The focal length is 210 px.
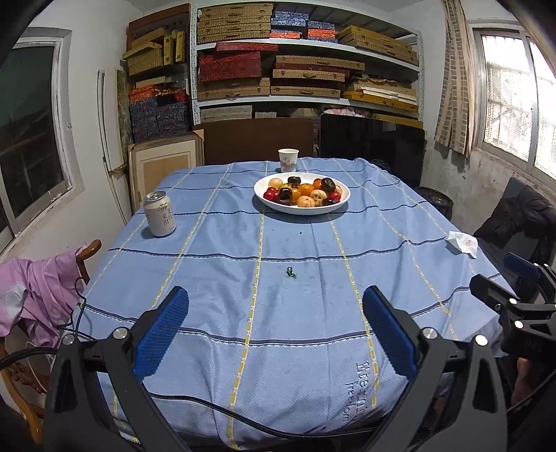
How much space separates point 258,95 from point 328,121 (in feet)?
1.778

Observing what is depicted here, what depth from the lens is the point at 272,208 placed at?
0.502 m

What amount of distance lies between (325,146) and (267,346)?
1.486 metres

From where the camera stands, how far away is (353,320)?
26.1 centimetres

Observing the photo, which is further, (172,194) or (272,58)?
(272,58)

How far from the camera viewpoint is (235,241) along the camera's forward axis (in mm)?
422

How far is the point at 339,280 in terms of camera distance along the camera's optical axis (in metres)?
0.328

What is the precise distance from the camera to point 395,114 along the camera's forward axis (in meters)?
1.424

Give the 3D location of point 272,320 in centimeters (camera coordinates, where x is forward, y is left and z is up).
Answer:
(26.7, 0.3, -12.2)

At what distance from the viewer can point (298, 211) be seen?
1.548 ft

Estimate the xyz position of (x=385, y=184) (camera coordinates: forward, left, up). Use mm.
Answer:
(669, -388, 156)

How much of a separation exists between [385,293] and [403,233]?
0.655ft

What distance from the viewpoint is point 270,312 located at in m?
0.279

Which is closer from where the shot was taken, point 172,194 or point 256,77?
point 172,194

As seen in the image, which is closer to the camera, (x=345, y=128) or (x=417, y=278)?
(x=417, y=278)

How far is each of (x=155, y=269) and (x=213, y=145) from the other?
132.6 centimetres

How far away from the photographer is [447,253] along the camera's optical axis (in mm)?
356
